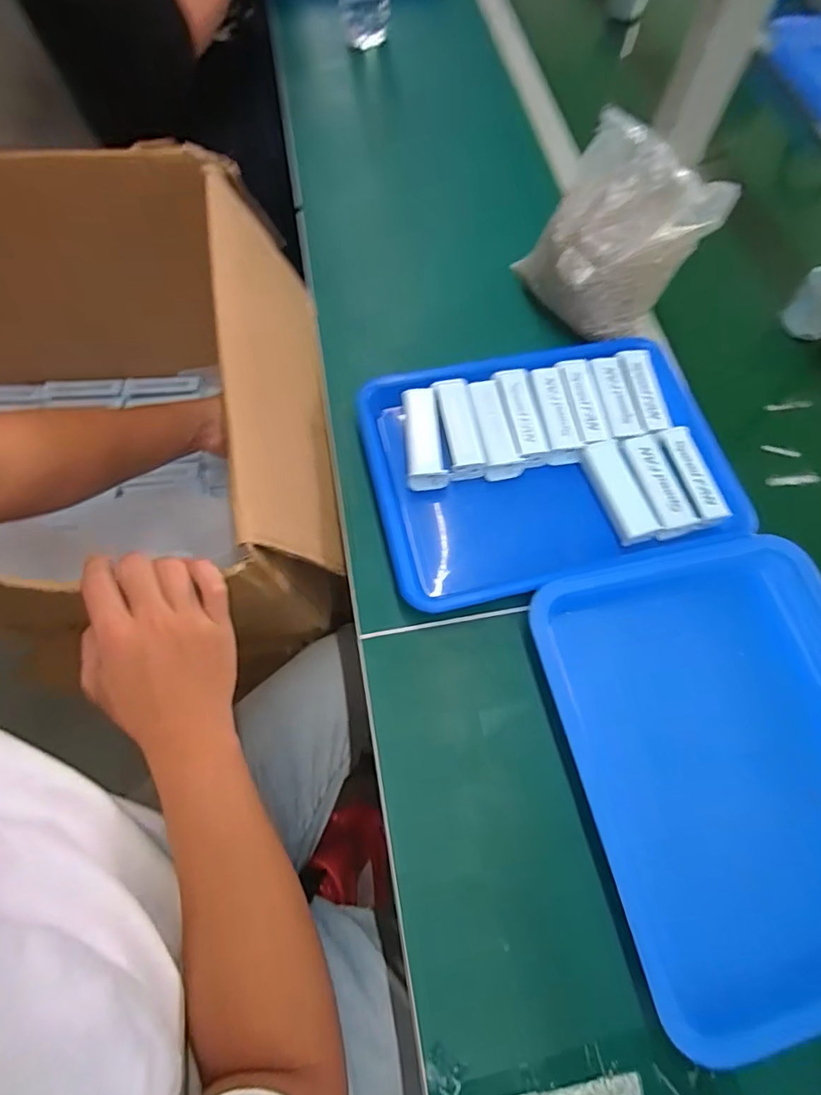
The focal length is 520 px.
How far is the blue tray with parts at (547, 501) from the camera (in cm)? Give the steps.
Edges: (375, 507), (707, 423)
Physical size ≈ 33.5 cm
Apparent size = √((707 - 375)² + (507 - 423)²) = 342 px
Distance = focal length × physical size / apparent size = 520 × 33.5 / 342 = 50.9 cm
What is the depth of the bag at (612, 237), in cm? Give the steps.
Edges: (674, 151), (561, 322)
Physical size ≈ 20.8 cm
Apparent size = √((674 - 561)² + (322 - 151)²) = 205 px
Distance = focal length × physical size / apparent size = 520 × 20.8 / 205 = 52.8 cm
